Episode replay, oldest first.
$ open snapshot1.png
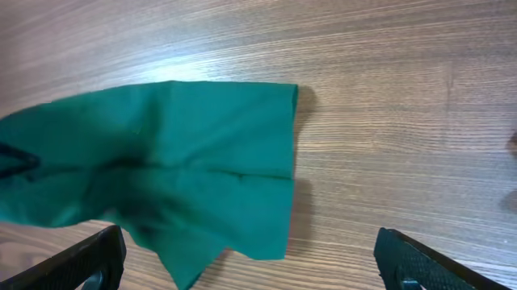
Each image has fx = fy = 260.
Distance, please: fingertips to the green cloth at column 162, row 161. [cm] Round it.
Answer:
roughly 37 cm
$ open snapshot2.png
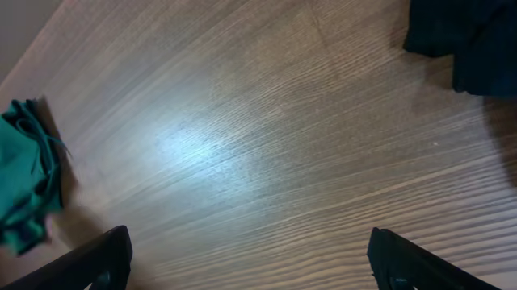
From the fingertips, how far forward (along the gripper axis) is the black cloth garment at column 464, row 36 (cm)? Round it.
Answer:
roughly 15 cm
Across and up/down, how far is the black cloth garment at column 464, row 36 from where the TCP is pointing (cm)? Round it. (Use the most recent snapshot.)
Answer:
right: 16 cm and up: 6 cm
